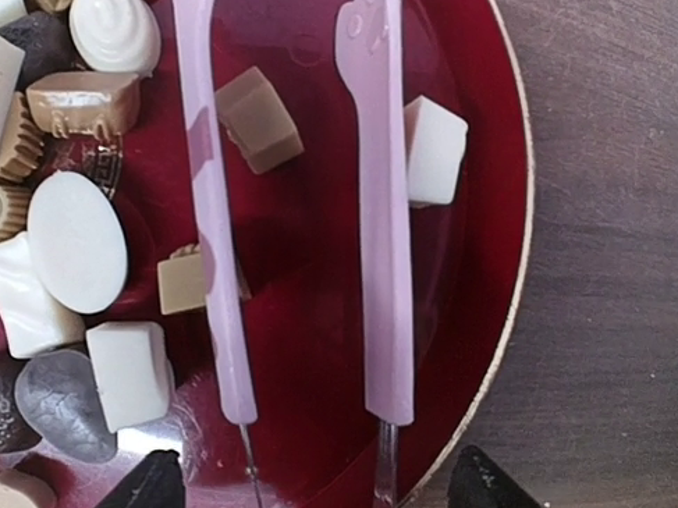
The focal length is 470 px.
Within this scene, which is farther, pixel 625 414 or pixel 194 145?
pixel 625 414

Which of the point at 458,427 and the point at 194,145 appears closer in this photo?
the point at 194,145

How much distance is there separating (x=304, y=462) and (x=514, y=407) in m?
0.07

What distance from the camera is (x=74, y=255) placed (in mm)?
111

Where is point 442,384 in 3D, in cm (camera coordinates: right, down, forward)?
(2.9, 3.7, 12.8)

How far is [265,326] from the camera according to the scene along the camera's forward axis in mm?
135

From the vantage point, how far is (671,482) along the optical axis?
0.509 feet

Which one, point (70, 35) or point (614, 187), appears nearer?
point (70, 35)

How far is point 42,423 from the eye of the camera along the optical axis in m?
0.10

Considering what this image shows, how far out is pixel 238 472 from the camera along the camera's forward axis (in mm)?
132

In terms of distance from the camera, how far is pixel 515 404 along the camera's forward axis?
14.6 centimetres

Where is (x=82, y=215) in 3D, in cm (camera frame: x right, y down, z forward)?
(-6.8, -1.0, 11.2)

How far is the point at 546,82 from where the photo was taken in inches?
5.91

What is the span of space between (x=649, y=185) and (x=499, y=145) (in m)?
0.08

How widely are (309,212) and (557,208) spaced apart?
8.4 cm

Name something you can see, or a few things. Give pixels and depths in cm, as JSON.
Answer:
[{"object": "chocolate", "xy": [78, 240], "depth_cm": 11.1}, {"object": "red plate", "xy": [287, 3], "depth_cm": 13.7}]

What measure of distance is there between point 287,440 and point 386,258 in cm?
6.9

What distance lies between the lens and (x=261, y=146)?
4.51 inches
